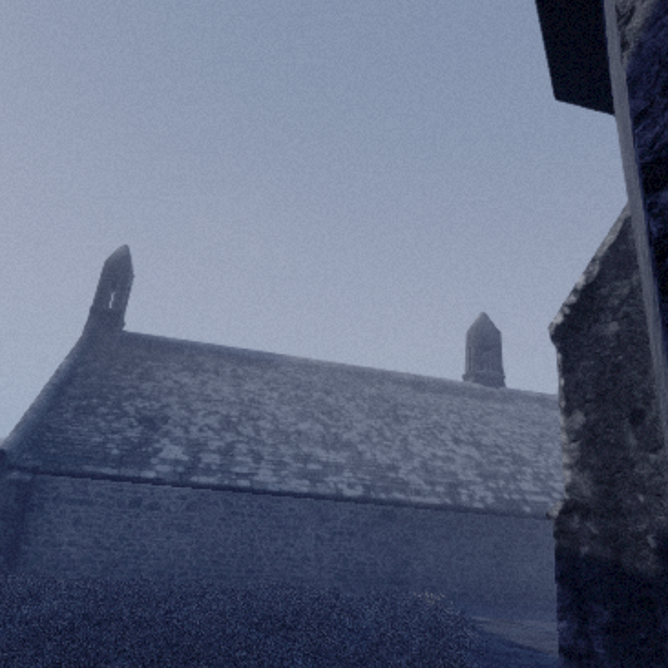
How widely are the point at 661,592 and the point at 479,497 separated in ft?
60.1

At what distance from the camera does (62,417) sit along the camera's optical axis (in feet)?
69.8

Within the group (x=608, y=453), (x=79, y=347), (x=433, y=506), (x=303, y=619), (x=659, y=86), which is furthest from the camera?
(x=79, y=347)

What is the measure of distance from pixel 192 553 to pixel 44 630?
11.4 metres

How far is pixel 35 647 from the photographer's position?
779cm

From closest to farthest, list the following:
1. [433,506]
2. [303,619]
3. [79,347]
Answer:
[303,619] → [433,506] → [79,347]

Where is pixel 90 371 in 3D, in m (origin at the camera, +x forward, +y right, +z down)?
(23.91, -9.53, 1.24)

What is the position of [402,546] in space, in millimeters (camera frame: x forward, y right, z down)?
(21324, 2409, 7045)

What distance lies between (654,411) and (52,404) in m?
20.8

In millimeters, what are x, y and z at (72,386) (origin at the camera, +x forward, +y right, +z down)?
(22853, -9743, 1717)

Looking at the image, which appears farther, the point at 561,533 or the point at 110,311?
the point at 110,311

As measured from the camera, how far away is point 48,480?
63.0 ft

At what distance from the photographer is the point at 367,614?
14477 millimetres

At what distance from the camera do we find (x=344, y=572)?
20.7 meters

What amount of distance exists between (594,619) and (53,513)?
57.3ft

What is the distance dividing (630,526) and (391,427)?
2017 cm

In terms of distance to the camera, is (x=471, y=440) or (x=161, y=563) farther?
(x=471, y=440)

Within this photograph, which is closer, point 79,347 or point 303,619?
point 303,619

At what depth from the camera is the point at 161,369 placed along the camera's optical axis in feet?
82.5

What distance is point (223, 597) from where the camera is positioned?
13.4 metres

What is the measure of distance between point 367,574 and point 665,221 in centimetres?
1994

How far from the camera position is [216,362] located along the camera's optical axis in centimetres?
2674

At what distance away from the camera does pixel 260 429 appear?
23.2 m
